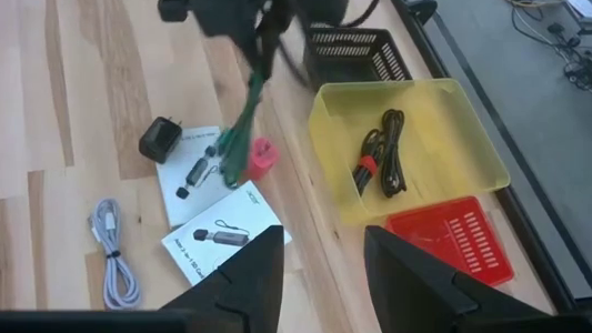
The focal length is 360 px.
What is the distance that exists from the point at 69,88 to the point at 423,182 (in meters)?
0.49

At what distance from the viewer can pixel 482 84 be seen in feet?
7.43

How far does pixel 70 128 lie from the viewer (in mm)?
409

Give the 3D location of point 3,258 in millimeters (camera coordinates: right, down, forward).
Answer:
(-276, 87, 332)

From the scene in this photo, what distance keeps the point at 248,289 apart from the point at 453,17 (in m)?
2.90

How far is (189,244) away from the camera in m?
0.37

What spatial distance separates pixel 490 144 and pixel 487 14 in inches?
104.20

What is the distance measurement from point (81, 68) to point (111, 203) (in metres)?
0.20

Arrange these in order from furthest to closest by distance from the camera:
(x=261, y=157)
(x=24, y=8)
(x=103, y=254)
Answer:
(x=24, y=8)
(x=261, y=157)
(x=103, y=254)

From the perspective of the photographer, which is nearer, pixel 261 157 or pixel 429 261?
pixel 429 261

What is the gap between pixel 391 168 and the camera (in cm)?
50.2

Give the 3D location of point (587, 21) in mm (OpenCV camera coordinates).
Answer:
(2287, -1138, 2882)

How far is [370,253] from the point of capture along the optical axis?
100mm

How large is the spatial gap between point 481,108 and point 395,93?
6.164ft

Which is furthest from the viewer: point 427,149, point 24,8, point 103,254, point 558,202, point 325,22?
point 558,202

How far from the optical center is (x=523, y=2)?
9.527 ft

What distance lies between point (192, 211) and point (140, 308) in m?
0.11

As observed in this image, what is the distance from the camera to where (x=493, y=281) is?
438 mm

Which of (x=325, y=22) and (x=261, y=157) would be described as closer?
(x=325, y=22)

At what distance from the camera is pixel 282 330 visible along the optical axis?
1.260 feet

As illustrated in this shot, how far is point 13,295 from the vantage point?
32.1 centimetres

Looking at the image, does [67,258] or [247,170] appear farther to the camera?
[247,170]

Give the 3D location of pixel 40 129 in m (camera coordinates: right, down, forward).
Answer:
(-0.285, -0.041, 0.397)
